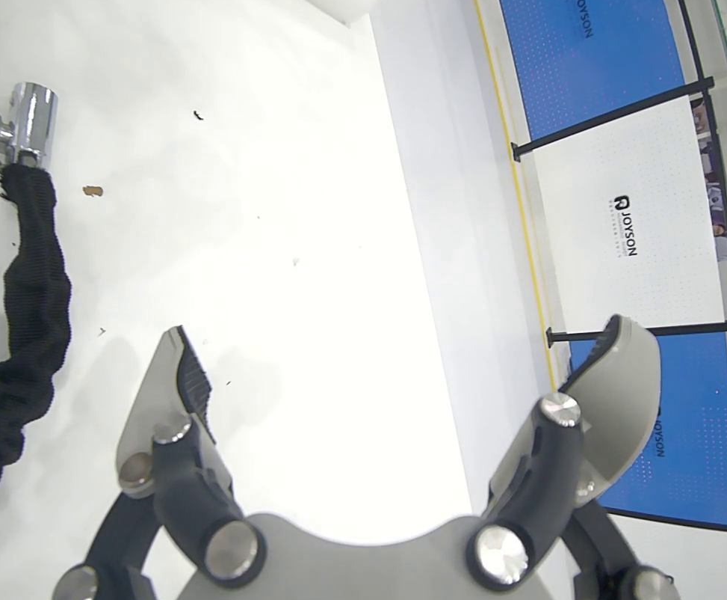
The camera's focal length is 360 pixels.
Which has the lower depth value, pixel (19, 536) or pixel (700, 381)? Tell me briefly.
Answer: It looks like pixel (19, 536) is nearer.
What's the range from the camera to pixel (678, 138) (m)? Tell me briefly.
Answer: It's roughly 1.931 m from the lens.
Tell me: pixel (434, 259) or pixel (187, 259), which is nearer the camera? Tell me briefly.
Answer: Pixel (187, 259) is closer to the camera.
How far away from the viewer does pixel (48, 427) sit (m)? Tell me briefly.
Answer: 0.170 m.
